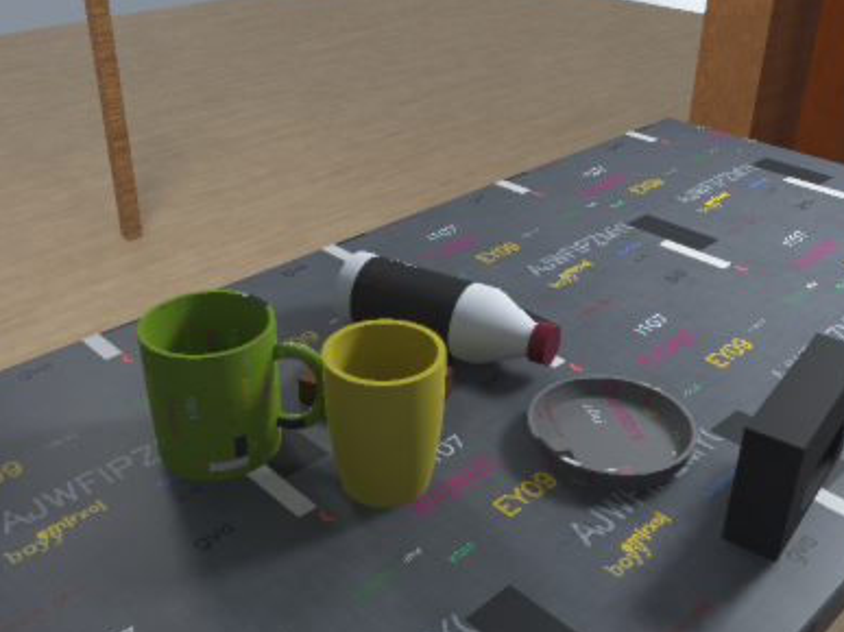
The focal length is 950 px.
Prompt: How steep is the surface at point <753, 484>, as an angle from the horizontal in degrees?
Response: Approximately 90°

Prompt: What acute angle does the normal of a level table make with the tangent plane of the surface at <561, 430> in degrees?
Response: Approximately 90°

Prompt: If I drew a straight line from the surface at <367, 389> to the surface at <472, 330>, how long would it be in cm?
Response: Approximately 17.2 cm

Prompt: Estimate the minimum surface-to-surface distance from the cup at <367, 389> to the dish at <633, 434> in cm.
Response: Approximately 6.4 cm

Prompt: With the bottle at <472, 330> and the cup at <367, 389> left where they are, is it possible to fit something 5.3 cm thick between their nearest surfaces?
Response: Yes

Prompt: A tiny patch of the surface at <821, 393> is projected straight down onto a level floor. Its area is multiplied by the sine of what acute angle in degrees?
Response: Approximately 90°

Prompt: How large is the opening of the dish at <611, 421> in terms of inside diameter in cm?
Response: Approximately 10.2 cm

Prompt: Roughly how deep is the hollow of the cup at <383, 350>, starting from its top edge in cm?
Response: Approximately 8.9 cm

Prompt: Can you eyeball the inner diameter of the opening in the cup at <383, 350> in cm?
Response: Approximately 6.4 cm

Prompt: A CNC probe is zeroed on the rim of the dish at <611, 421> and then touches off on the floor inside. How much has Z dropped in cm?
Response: Approximately 1.4 cm

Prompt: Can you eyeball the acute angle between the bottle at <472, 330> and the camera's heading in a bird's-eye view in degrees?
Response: Approximately 59°

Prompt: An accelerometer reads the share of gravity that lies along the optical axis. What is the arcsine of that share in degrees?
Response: Approximately 30°

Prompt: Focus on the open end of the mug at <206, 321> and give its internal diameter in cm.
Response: Approximately 7.7 cm

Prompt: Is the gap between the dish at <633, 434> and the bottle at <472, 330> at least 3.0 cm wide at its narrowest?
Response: No

